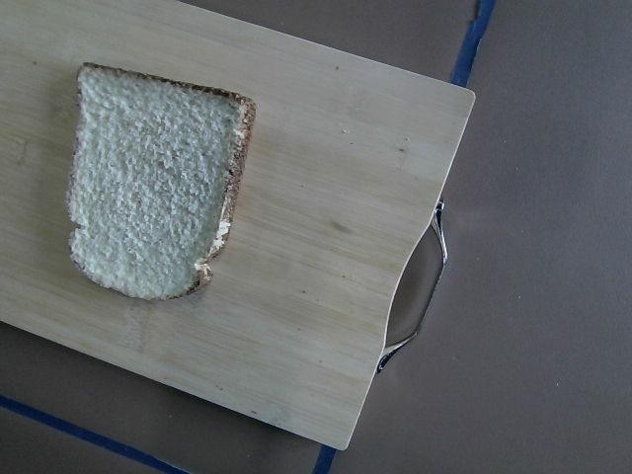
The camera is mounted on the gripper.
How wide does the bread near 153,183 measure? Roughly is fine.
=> 0.11 meters
